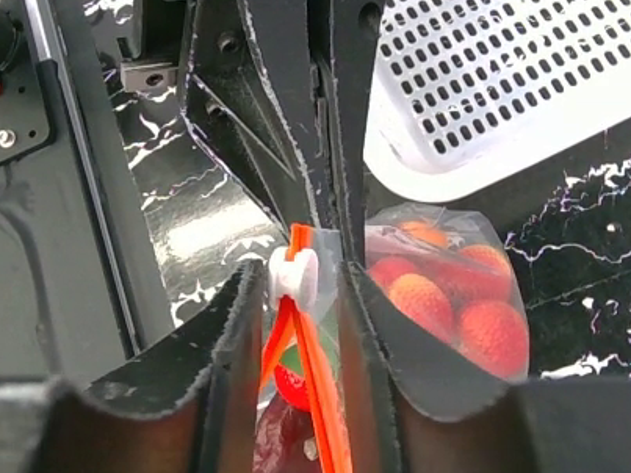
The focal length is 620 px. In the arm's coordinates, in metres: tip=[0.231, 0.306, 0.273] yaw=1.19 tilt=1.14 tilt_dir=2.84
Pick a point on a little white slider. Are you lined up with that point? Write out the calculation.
Little white slider: pixel (295, 268)
Where the gripper would land if it went straight down: (381, 323)
Error right in the image ~ -0.001 m
Error up in the image ~ 0.001 m
Image right, in the arm's axes = (cos(yaw), sin(yaw)) = (cos(1.19), sin(1.19)) = (0.372, 0.928)
Image up, in the arm's axes = (-sin(yaw), cos(yaw)) = (-0.928, 0.372)
Move = error right * image right + error up * image up = -0.001 * (0.372, 0.928) + 0.001 * (-0.928, 0.372) = (-0.001, -0.001) m
Goal = tip + move = (0.231, 0.306) + (-0.001, -0.001) = (0.230, 0.305) m
Distance to move = sqrt((-0.001)**2 + (-0.001)**2) = 0.001 m
Lined up (within 0.02 m)? 0.001 < 0.02, so yes
